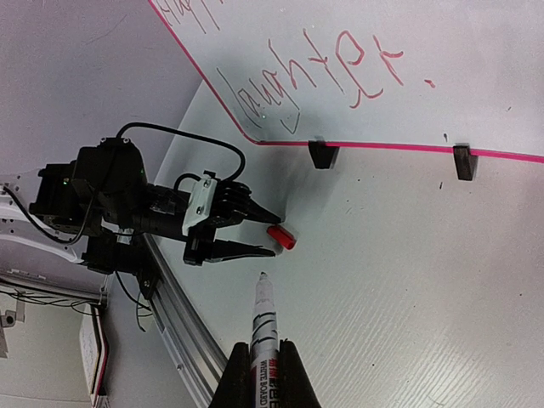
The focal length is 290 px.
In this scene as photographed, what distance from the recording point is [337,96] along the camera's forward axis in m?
0.25

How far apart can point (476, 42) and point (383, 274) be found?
0.20m

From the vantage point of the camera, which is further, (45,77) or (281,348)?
(45,77)

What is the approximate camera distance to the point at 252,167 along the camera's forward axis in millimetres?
432

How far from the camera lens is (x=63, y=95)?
0.53 meters

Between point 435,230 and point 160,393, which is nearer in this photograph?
point 435,230

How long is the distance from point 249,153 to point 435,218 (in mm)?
294

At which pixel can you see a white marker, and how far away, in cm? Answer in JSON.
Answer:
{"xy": [263, 327], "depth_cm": 10.0}

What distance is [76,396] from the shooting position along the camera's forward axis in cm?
117.3

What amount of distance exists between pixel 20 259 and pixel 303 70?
2.700ft

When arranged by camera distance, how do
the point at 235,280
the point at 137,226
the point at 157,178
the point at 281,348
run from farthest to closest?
the point at 157,178, the point at 235,280, the point at 137,226, the point at 281,348

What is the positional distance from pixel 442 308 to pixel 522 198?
0.367ft

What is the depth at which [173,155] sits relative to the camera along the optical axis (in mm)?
671

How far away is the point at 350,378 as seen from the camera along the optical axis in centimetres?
23.6

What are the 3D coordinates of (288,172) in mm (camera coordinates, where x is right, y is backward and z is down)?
(29, -372, -41)

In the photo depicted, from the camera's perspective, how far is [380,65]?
0.629 feet

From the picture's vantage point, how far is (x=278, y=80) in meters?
0.28

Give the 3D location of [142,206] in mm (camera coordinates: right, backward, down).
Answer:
(-130, -289, 2)
